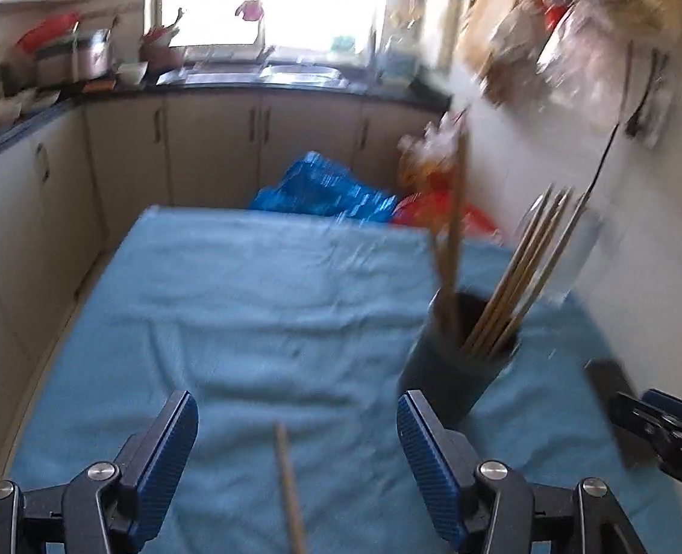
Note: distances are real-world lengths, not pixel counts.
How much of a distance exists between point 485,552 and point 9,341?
1.266 metres

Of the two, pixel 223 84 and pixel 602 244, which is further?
pixel 223 84

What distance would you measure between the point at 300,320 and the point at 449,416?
0.184 m

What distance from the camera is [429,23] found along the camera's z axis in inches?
53.79

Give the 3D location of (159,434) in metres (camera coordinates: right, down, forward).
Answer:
(-0.047, 0.041, 0.083)

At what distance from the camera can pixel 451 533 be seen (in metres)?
0.067

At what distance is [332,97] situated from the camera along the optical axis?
1.267 m

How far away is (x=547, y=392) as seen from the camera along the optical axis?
1.209ft

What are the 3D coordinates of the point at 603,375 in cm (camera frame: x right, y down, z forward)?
(35.7, 12.2, 39.2)

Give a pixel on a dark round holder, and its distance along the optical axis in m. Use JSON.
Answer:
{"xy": [458, 369], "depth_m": 0.266}

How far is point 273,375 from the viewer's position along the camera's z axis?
1.079 feet

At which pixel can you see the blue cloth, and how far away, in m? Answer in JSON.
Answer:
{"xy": [241, 308], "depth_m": 0.392}

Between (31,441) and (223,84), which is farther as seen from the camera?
(223,84)

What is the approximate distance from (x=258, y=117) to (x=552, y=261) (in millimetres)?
1256

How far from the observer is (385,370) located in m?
0.359

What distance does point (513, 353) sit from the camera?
0.865ft

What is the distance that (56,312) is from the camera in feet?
3.559

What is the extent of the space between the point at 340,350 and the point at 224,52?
6.037 feet

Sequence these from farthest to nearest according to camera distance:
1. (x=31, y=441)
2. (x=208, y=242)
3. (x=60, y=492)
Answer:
(x=208, y=242) → (x=31, y=441) → (x=60, y=492)
